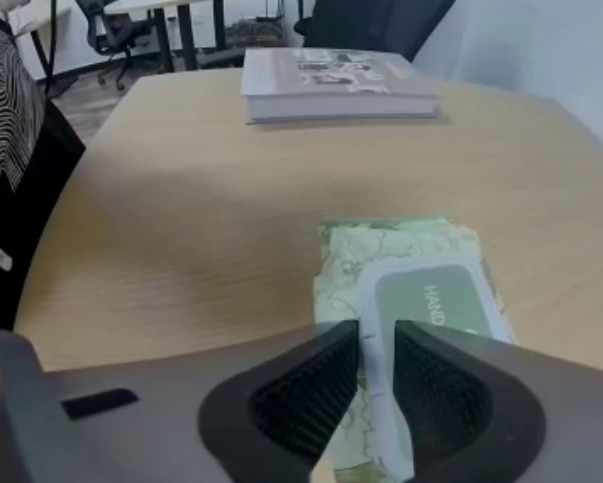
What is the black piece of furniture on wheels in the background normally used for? It is an office chair, normally used for sitting at a desk.
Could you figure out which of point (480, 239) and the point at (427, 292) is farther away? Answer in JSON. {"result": "point (480, 239)"}
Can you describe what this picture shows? A gripper's two dark fingers are around a green and white pack on a light wooden table, with a thick white book-like object farther back and office chairs in the background.
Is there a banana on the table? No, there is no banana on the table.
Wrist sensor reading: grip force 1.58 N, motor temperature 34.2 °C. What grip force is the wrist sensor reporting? 1.58 N
